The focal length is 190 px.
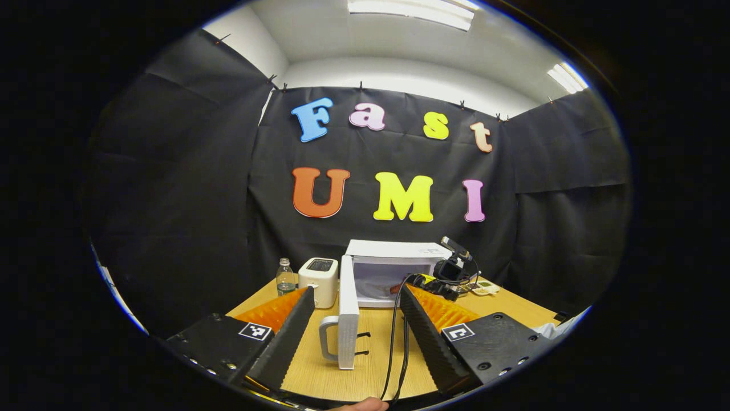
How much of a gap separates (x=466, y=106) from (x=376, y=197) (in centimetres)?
114.8

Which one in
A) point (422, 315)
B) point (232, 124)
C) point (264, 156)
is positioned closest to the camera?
point (422, 315)

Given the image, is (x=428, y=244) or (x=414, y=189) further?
(x=414, y=189)

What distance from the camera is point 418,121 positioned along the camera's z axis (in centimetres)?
100.9

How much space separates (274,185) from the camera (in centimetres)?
87.7

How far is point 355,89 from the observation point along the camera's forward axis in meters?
1.00

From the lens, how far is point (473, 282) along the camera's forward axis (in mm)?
720

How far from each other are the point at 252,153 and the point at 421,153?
3.208 feet

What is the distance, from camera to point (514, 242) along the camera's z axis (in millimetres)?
935

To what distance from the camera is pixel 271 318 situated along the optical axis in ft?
0.27

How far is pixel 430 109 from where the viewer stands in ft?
3.33

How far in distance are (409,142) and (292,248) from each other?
37.23 inches

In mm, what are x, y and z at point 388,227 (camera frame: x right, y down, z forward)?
(140, 109, 953)

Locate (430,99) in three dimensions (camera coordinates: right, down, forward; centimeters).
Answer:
(49.6, -90.5, 102.3)

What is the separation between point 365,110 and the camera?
3.252 ft

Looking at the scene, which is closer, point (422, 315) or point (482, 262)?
point (422, 315)

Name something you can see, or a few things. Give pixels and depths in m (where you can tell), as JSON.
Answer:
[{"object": "small water bottle", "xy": [286, 277]}, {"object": "black cable", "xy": [392, 342]}, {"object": "white microwave", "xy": [393, 250], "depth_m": 0.604}, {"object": "white toaster-like box", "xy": [319, 279], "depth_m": 0.516}]

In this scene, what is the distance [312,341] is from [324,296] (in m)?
0.19
